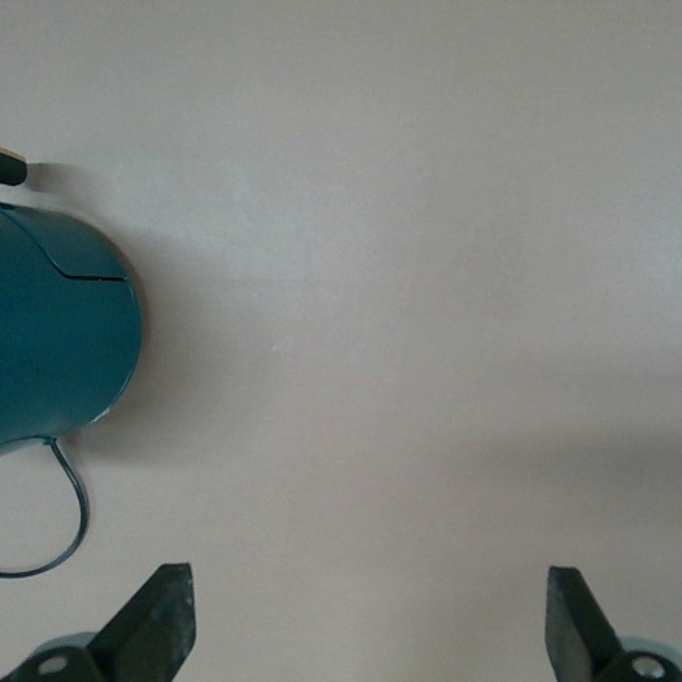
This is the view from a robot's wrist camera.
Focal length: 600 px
**Question:** Which way is the large dark teal round container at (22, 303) from the hand, and how far along each of the hand's axes?
(1) right: 28.1 cm, up: 9.4 cm, forward: 29.3 cm (2) right: 28.1 cm, down: 9.4 cm, forward: 29.3 cm (3) left: 28.1 cm, down: 9.4 cm, forward: 29.3 cm (4) left: 28.1 cm, up: 9.4 cm, forward: 29.3 cm
**Answer:** 4

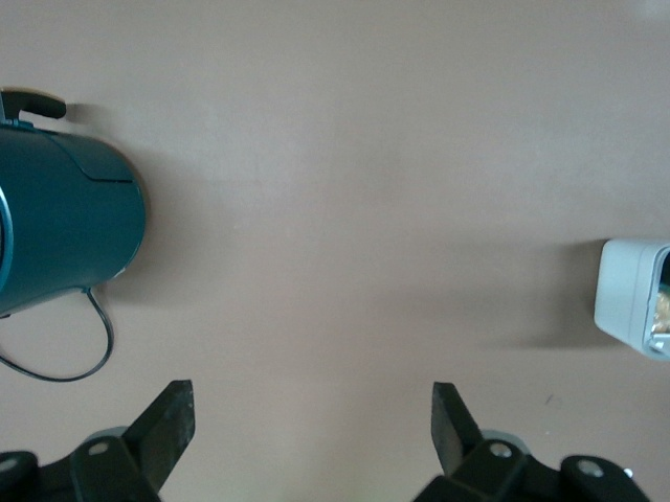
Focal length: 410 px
**Question:** Which way is the large dark teal round container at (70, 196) from the hand, and how far along each of the hand's axes?
(1) right: 30.2 cm, down: 10.4 cm, forward: 31.4 cm (2) left: 30.2 cm, up: 10.4 cm, forward: 31.4 cm (3) right: 30.2 cm, up: 10.4 cm, forward: 31.4 cm (4) left: 30.2 cm, down: 10.4 cm, forward: 31.4 cm
**Answer:** 2

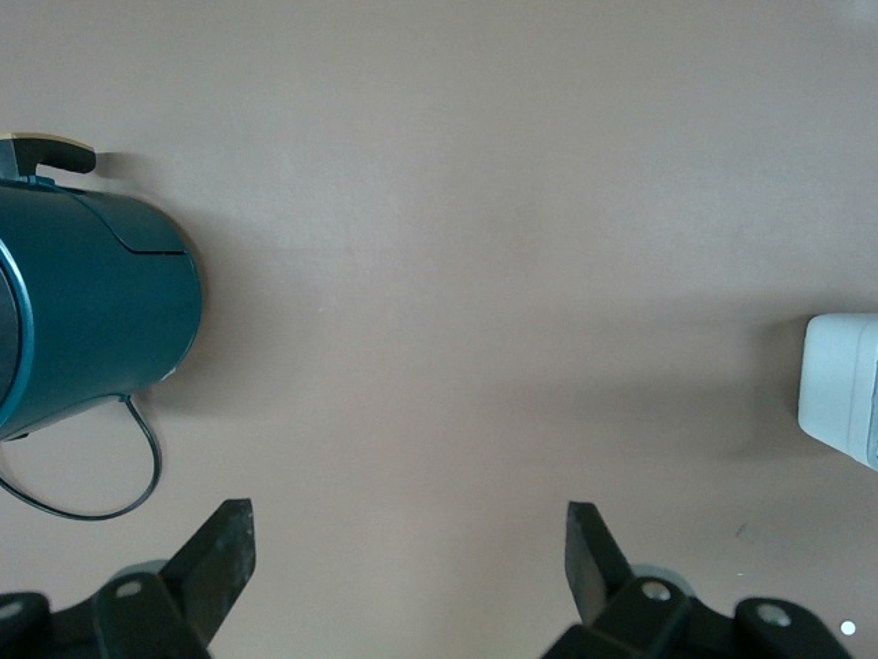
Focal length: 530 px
**Question:** Which way is the large dark teal round container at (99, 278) from the hand, and how far along each of the hand's axes?
(1) right: 28.7 cm, down: 8.6 cm, forward: 29.8 cm (2) right: 28.7 cm, up: 8.6 cm, forward: 29.8 cm (3) left: 28.7 cm, down: 8.6 cm, forward: 29.8 cm (4) left: 28.7 cm, up: 8.6 cm, forward: 29.8 cm
**Answer:** 4

